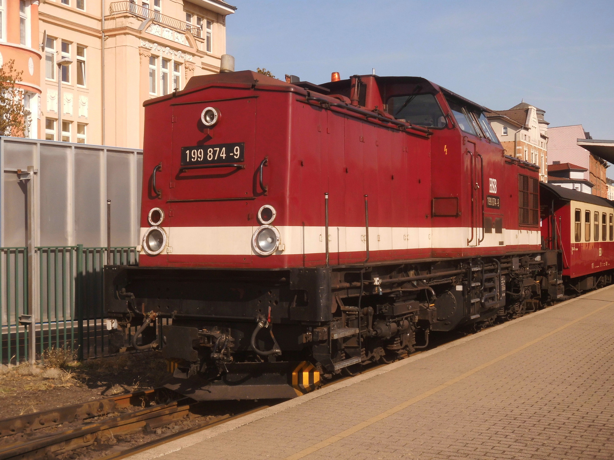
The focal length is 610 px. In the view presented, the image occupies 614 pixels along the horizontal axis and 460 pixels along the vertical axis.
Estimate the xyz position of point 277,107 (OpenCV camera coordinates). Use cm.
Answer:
(-31, -130, 649)

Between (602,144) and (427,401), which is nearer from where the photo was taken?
(427,401)

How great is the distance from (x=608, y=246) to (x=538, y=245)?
8464 mm

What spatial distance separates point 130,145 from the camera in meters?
26.5

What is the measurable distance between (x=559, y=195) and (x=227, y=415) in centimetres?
1279

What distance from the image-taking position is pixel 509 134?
185ft

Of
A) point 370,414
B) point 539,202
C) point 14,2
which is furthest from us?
point 14,2

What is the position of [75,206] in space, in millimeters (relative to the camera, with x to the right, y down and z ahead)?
(-4399, -449, 11578)

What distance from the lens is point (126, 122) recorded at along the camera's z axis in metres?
26.1

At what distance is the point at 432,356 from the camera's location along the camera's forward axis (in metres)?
8.35

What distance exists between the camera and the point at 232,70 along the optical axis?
716 cm

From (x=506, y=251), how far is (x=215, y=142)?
22.8ft

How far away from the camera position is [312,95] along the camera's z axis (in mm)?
6707

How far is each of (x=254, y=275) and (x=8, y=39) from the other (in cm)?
1722

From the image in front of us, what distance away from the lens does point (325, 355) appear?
6219 mm

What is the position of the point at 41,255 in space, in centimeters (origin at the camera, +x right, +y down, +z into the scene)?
(-391, 37, 896)

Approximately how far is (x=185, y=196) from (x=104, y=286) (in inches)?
54.3

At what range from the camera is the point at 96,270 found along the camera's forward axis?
952cm

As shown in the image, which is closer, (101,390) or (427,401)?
(427,401)

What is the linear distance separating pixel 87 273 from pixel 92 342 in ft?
5.49

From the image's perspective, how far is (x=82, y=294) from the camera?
9250 mm

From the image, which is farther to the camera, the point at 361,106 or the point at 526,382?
the point at 361,106

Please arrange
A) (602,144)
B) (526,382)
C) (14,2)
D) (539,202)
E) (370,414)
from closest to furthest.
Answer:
(370,414), (526,382), (539,202), (14,2), (602,144)
